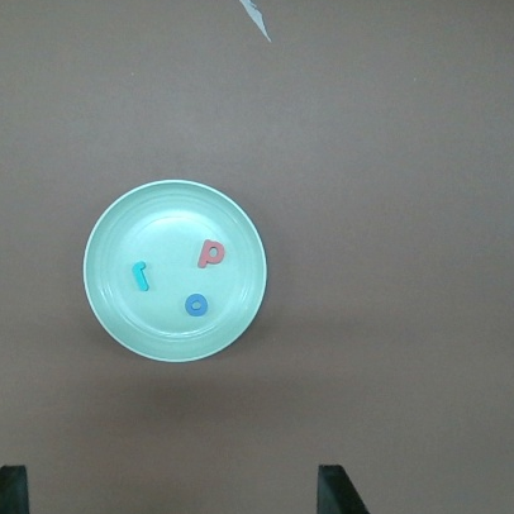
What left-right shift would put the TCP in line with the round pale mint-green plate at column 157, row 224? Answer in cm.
left 4.3 cm
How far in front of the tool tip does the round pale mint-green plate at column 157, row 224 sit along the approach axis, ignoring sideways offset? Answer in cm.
around 38.8 cm
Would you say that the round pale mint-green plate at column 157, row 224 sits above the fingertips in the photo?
yes
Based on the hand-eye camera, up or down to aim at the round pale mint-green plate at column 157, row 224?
up
